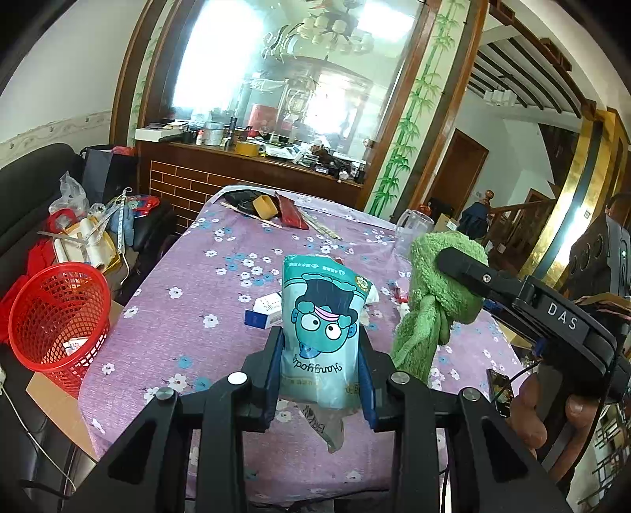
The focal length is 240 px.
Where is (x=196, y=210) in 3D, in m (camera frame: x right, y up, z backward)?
(-0.582, 0.300, -1.068)

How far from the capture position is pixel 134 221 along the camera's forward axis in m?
0.824

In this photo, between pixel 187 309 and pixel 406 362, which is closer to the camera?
pixel 406 362

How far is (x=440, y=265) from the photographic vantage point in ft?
0.494

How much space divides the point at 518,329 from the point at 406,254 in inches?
23.69

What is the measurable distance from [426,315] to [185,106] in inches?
57.61

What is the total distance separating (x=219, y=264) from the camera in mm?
441

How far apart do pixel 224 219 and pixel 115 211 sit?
2.355 ft

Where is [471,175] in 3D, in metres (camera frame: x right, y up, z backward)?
(3.253, 1.994, -3.980)

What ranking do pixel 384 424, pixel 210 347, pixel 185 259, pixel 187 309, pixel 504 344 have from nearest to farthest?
pixel 384 424, pixel 210 347, pixel 187 309, pixel 185 259, pixel 504 344

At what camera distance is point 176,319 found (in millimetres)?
308

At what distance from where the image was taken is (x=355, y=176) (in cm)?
105.4

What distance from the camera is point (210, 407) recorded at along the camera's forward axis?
0.064 metres

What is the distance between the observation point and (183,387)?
23.3 centimetres

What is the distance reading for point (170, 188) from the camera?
40.10 inches

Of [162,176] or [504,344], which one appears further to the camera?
[162,176]

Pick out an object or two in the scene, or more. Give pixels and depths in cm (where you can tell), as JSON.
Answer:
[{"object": "red mesh basket", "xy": [59, 320]}, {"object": "bench", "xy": [189, 316], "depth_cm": 32.3}, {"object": "teal snack pouch", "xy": [322, 336], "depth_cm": 10.2}]

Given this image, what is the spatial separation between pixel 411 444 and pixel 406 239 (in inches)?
29.25
